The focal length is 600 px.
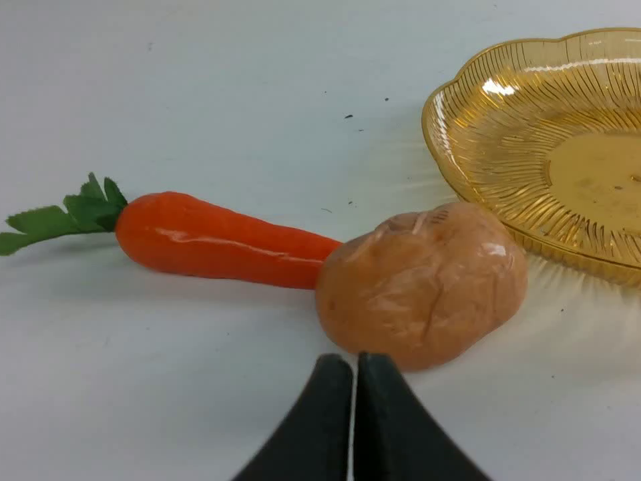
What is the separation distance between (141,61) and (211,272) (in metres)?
0.286

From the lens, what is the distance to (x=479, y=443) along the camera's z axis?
0.233m

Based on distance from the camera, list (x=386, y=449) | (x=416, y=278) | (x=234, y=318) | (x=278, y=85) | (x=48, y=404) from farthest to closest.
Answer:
(x=278, y=85) > (x=234, y=318) > (x=48, y=404) > (x=416, y=278) > (x=386, y=449)

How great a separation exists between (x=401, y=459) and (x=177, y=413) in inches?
7.68

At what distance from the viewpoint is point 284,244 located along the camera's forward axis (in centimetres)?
29.0

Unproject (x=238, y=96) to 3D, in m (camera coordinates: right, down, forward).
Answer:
(-0.061, -0.108, 0.457)

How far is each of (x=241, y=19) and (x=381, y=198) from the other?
304mm

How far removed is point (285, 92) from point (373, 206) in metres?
0.154

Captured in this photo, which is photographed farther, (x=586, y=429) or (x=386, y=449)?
(x=586, y=429)

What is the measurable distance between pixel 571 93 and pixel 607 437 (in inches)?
9.69

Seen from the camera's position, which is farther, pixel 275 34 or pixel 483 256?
pixel 275 34

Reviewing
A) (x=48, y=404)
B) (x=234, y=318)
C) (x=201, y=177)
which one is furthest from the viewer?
(x=201, y=177)

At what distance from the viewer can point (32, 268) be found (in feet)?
1.074

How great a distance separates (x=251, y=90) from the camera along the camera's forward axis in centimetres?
46.3

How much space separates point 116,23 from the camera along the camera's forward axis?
0.582 metres

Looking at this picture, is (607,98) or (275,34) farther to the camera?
(275,34)

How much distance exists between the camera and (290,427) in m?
0.086

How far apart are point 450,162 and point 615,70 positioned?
0.557 ft

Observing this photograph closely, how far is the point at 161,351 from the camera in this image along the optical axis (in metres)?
0.279

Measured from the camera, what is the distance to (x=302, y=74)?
1.576 ft

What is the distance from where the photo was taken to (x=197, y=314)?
0.966 feet

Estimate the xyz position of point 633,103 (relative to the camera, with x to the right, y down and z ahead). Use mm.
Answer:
(205, -90, 391)

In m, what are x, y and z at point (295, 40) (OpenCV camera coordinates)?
(-0.022, -0.175, 0.530)
